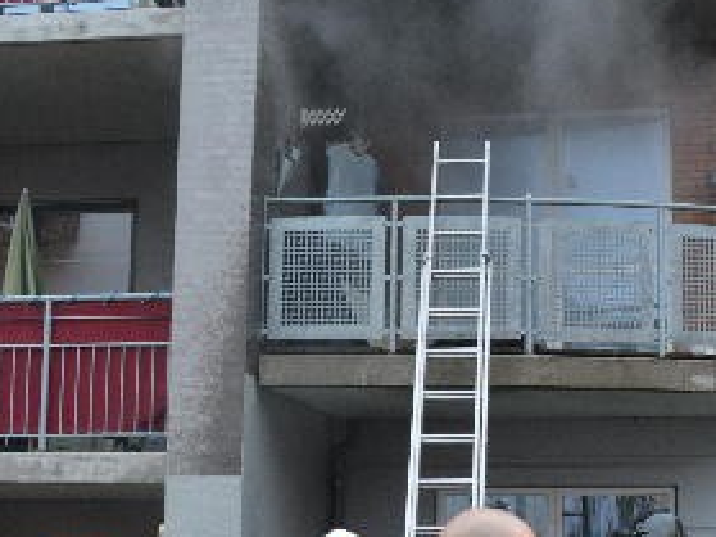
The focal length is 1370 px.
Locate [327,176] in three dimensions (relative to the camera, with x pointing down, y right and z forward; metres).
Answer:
(-0.75, -0.23, 11.38)

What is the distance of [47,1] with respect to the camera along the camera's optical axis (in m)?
11.1

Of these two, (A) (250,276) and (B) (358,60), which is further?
(B) (358,60)

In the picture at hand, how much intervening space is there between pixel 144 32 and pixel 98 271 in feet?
9.78

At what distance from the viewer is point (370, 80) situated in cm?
1178

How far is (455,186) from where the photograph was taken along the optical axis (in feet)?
37.8

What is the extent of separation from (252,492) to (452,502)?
6.94 ft

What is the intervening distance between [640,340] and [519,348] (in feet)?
2.87

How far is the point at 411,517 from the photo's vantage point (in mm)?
8817

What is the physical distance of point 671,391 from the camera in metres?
9.49

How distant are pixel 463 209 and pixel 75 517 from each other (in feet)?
14.4

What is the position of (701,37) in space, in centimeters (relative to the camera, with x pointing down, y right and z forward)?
(-193, 287, 1129)

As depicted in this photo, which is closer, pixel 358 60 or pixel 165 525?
pixel 165 525

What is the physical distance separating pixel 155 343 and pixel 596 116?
4.16 meters

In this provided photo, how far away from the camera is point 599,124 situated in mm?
11538

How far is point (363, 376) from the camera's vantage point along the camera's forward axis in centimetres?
971

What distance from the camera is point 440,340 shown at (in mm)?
9768

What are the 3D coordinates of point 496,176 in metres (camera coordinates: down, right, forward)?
(-0.78, 1.18, 11.63)

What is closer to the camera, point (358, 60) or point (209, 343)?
point (209, 343)

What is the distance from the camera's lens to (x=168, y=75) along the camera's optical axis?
11.1 m

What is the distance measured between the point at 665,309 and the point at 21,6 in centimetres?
552
